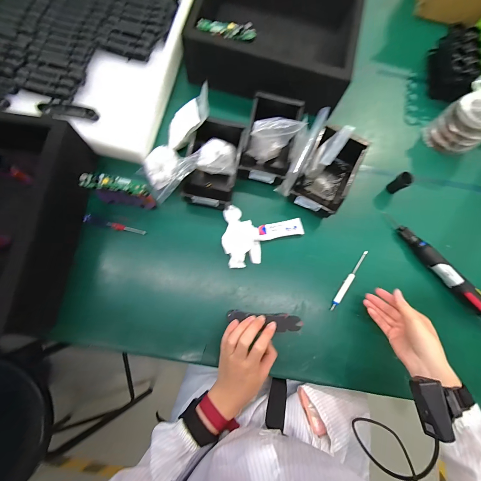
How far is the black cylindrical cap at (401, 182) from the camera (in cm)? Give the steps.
Endpoints: (386, 192), (412, 174)
True span ≈ 6.9 cm
Apparent span = √((412 - 386)² + (192 - 174)²) = 32 px
Focal length ≈ 250 px
Depth = focal length × true span / apparent span = 250 × 6.9 / 32 = 53.9 cm
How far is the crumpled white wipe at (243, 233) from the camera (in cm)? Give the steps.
Endpoints: (232, 205), (244, 268)
True span ≈ 13.3 cm
Apparent span = √((244 - 232)² + (268 - 205)²) = 64 px
Depth = focal length × true span / apparent span = 250 × 13.3 / 64 = 52.0 cm
